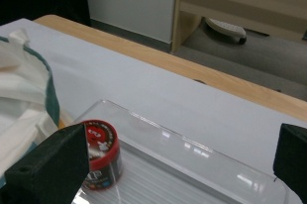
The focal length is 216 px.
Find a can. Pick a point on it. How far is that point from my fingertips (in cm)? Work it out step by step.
Where the fingertips would meet: at (180, 131), depth ≈ 11.2 cm
Can: at (102, 152), depth ≈ 24.2 cm
Ahead = object depth − fingertip depth = 24.2 − 11.2 = 13.0 cm
Right of the fingertips ≈ -7.7 cm
Down from the fingertips ≈ 3.2 cm
Distance = √(ahead² + right² + down²) = √(13.0² + (-7.7)² + 3.2²) = 15.4 cm
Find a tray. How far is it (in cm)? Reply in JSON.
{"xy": [191, 197], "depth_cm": 29.3}
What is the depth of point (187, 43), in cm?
173.8
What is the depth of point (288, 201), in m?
0.298
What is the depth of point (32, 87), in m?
0.313
